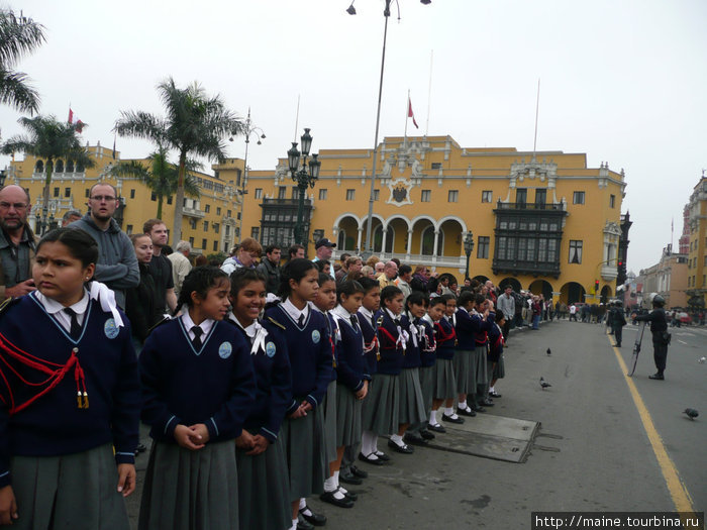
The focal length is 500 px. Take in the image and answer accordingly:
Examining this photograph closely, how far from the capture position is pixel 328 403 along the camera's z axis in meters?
3.89

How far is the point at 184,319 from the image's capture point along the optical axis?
9.07 ft

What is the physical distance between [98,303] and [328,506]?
2657 mm

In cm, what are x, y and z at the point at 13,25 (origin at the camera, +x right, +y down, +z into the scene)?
(-1019, -718, 1498)

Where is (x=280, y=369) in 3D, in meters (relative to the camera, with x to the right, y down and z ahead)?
(-0.46, 0.66, 3.15)

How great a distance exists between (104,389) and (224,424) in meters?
0.64

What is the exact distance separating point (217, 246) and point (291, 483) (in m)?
63.9

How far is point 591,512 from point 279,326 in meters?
3.09

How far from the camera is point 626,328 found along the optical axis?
33281 mm

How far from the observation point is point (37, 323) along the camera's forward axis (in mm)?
2115

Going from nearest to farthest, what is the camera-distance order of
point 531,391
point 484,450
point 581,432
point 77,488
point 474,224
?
point 77,488 → point 484,450 → point 581,432 → point 531,391 → point 474,224

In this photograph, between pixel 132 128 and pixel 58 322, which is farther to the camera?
pixel 132 128

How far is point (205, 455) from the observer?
8.59 ft

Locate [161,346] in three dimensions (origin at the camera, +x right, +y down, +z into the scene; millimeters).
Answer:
(-1029, 437, 2672)

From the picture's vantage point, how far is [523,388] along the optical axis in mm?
9688

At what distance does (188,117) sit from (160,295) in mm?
18441

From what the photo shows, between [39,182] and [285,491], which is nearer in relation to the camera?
[285,491]

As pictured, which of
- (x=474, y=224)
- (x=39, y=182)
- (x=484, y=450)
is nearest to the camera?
(x=484, y=450)

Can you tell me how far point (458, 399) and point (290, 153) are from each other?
879 centimetres

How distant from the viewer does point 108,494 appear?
2.22 metres

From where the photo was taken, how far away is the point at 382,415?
16.4 feet

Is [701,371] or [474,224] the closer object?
[701,371]

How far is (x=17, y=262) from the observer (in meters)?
3.43
